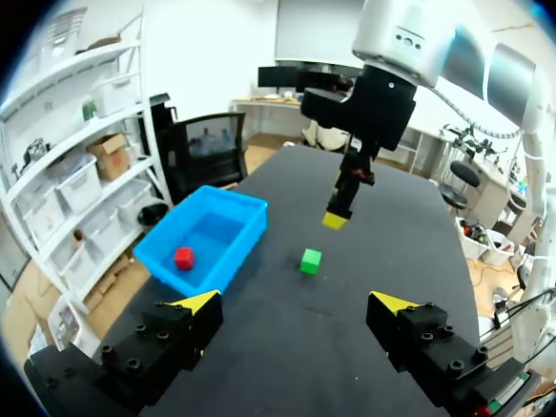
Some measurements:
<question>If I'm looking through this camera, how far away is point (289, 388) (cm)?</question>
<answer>18.5 cm</answer>
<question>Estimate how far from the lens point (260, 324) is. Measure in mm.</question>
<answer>267 mm</answer>
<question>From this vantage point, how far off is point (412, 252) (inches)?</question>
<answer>15.0 in</answer>
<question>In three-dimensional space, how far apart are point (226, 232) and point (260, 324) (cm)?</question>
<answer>21.8 cm</answer>
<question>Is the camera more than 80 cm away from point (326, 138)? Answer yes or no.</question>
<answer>Yes</answer>
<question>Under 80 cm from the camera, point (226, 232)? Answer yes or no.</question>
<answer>Yes</answer>
